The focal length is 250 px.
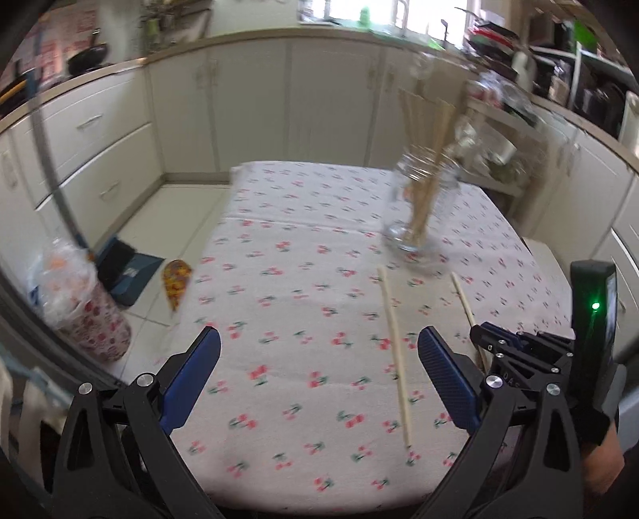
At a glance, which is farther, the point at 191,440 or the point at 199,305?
the point at 199,305

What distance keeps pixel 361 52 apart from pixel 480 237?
0.859 metres

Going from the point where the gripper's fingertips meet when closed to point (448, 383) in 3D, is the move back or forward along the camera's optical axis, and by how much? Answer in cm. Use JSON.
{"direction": "back", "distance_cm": 5.5}

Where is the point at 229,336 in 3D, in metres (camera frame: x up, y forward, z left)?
(-0.067, 0.199, 0.078)

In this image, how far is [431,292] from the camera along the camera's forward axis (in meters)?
0.254

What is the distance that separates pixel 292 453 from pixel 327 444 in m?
0.026

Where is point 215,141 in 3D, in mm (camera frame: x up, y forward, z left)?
(583, 1039, 502)

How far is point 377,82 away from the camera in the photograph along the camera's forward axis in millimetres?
785

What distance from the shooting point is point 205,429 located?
0.137 meters

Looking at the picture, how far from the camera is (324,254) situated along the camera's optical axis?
0.284m

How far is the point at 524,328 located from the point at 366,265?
0.733 feet

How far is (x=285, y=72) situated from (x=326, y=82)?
0.574ft

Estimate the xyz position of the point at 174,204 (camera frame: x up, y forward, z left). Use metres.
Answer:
(0.281, 1.072, 0.725)

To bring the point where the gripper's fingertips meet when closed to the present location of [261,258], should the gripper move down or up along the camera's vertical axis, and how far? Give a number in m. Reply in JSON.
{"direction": "up", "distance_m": 0.037}

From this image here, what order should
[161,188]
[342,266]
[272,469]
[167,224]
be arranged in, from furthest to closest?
[161,188] > [167,224] > [342,266] > [272,469]

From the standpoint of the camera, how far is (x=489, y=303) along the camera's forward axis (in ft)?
0.803

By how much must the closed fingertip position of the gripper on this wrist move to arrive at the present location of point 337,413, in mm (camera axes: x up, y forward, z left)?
(-82, 30, -15)

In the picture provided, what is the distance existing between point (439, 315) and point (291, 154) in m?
1.039

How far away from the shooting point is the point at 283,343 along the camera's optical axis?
202 mm

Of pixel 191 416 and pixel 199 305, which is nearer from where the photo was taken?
pixel 191 416

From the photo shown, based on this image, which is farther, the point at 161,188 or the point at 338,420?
the point at 161,188

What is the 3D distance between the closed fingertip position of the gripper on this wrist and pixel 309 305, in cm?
10.4

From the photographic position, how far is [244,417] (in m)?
0.150

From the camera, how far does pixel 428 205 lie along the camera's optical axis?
25.5 cm

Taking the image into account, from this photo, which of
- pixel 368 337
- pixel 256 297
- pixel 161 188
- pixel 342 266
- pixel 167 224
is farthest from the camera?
pixel 161 188

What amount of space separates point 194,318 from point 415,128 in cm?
30.3

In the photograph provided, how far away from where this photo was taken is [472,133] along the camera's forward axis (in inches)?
27.08
